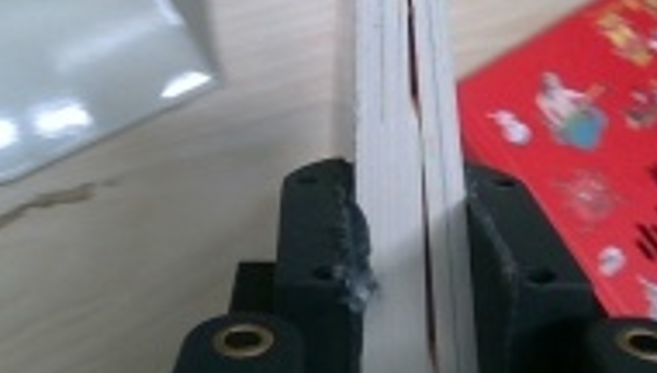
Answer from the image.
From this vantage point, how far off is the spot at (572, 56)? Measure in centimetres. Use a full sentence.
Answer: The camera's distance to the spot at (572, 56) comes out to 30.2 centimeters.
From this vantage point, how far off is the spot at (184, 60)? Measure in centimetres. Use a full sentence.
Answer: The camera's distance to the spot at (184, 60) comes out to 25.9 centimeters.
From this vantage point, how far off is the spot at (205, 63)? Measure in centimetres. Use a full sentence.
Answer: The camera's distance to the spot at (205, 63) comes out to 26.0 centimeters.
From this vantage point, how far off is the spot at (12, 319)? Measure in centimetres. Use a full sentence.
Answer: The camera's distance to the spot at (12, 319) comes out to 21.3 centimeters.
From this vantage point, how far off is the spot at (219, 39)? Measure in centimetres. Use a full sentence.
Answer: The camera's distance to the spot at (219, 39) comes out to 26.7 centimeters.
From this vantage point, how far off is the spot at (98, 333)? Measure in centimetres. Use a full sentence.
Answer: The camera's distance to the spot at (98, 333) comes out to 21.9 centimeters.
Between the spot at (219, 39) and the spot at (98, 333), how far is it? Measure in centimetres. Reply in plain English.
Answer: Straight-line distance, the spot at (98, 333) to the spot at (219, 39): 11.0 centimeters.
